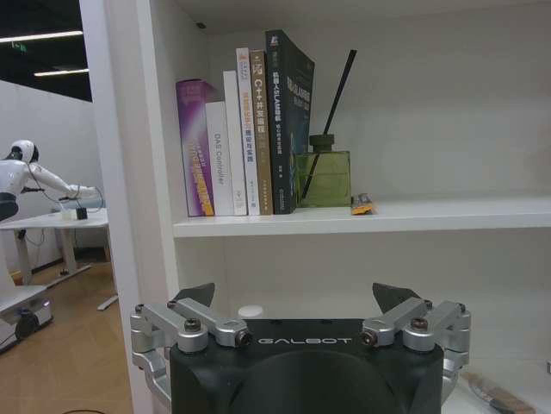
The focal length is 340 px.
Given pixel (84, 316) and pixel (306, 29), the farther one from the lens is pixel (84, 316).
The estimated depth of pixel (318, 73) from the camera is sixty-four centimetres.
Pixel (308, 265) lies at roughly seventy-one centimetres from the camera.
The distance from the camera to pixel (418, 28) comes out to sixty-one centimetres.
The depth at pixel (121, 105) is seventy centimetres.
